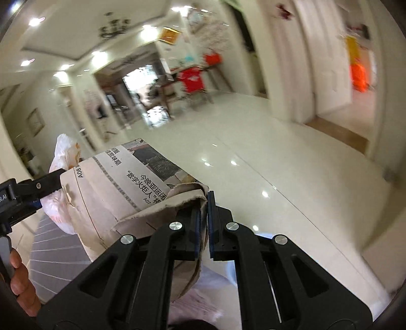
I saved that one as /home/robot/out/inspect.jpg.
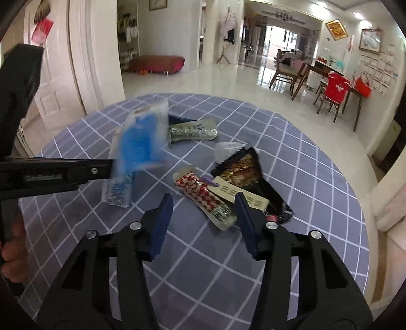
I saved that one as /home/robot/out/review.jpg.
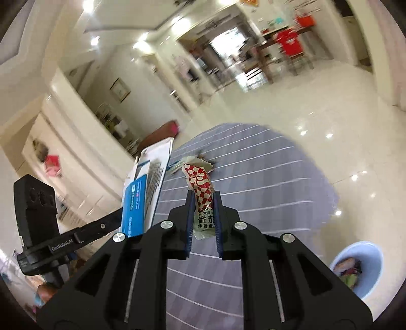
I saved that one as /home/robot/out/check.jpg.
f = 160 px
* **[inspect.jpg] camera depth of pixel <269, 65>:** 1.31 metres
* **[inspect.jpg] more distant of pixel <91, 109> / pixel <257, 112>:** pixel <91, 109>
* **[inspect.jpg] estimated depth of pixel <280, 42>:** 1.00 metres
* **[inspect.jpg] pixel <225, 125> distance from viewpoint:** 2.06 metres
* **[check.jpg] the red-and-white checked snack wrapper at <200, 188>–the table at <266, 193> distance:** 0.11 metres
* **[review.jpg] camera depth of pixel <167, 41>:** 2.40 metres
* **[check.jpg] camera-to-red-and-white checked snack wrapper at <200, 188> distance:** 0.13 metres
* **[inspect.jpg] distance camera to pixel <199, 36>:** 2.91 metres
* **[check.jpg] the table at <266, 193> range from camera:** 0.20 metres
